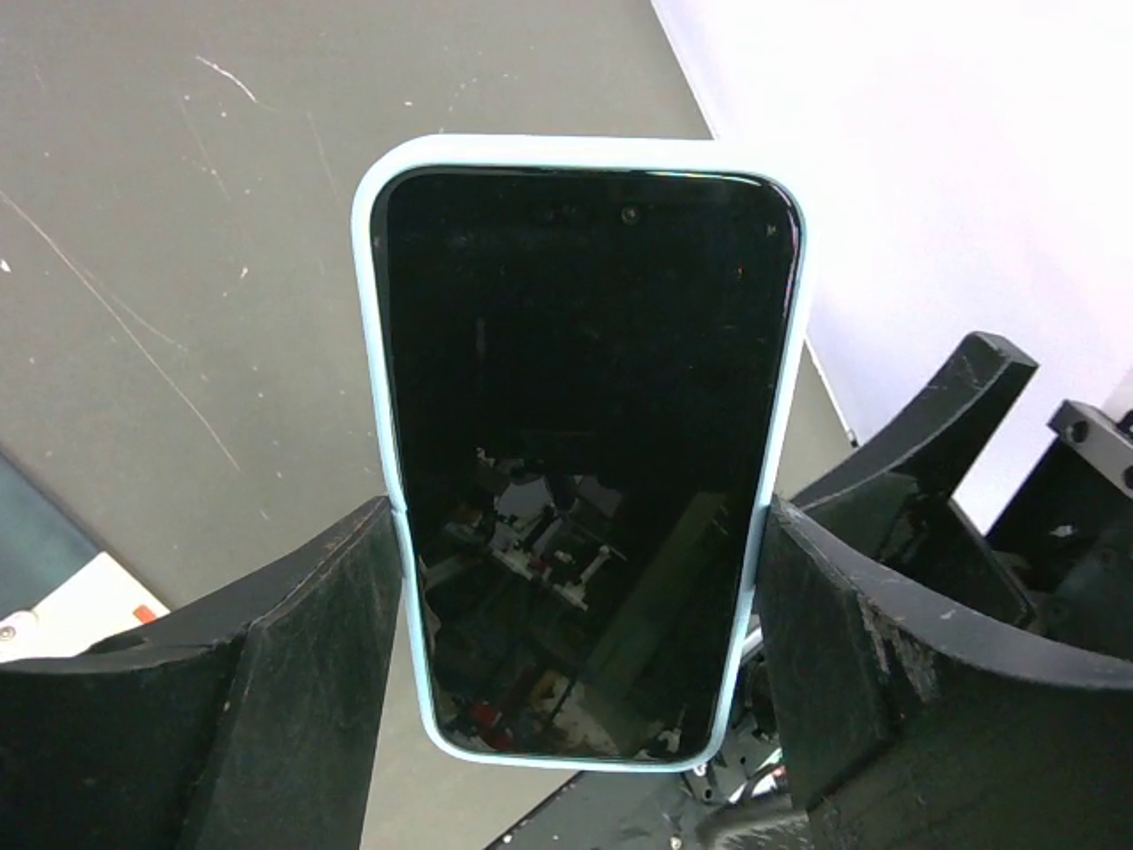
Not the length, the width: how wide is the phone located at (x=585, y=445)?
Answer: 75 mm.
